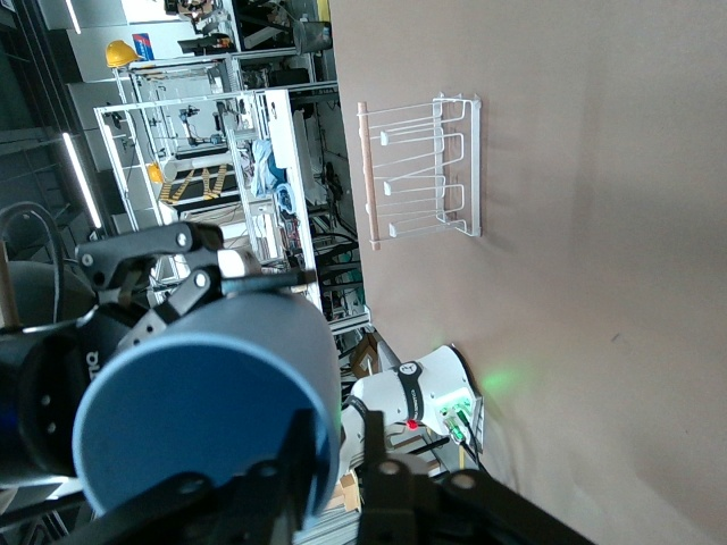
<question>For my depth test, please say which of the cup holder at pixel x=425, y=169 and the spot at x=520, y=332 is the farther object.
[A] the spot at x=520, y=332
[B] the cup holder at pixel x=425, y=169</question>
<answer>[B] the cup holder at pixel x=425, y=169</answer>
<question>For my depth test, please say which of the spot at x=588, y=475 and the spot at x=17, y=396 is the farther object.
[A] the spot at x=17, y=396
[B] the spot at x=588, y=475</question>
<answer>[B] the spot at x=588, y=475</answer>
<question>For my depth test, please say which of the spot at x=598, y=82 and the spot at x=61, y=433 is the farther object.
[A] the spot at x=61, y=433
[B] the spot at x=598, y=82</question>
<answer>[B] the spot at x=598, y=82</answer>
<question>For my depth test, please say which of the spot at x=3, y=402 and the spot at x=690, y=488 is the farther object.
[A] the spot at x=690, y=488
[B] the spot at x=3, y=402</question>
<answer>[A] the spot at x=690, y=488</answer>
